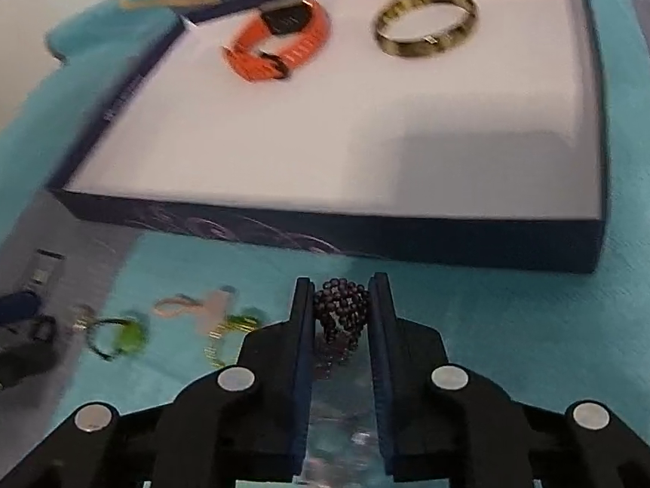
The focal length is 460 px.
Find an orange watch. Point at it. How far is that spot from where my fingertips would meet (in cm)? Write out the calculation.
Where the fingertips would meet: pixel (341, 304), depth ≈ 12.9 cm
Orange watch: pixel (302, 19), depth ≈ 29.4 cm
Forward = object depth − fingertip depth = 29.4 − 12.9 = 16.5 cm
Right of the fingertips ≈ -2.4 cm
Down from the fingertips ≈ -14.1 cm
Total distance = √(forward² + right² + down²) = √(16.5² + (-2.4)² + (-14.1)²) = 21.8 cm
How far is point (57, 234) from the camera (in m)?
0.271
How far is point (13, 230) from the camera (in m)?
0.302
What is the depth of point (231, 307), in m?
0.181
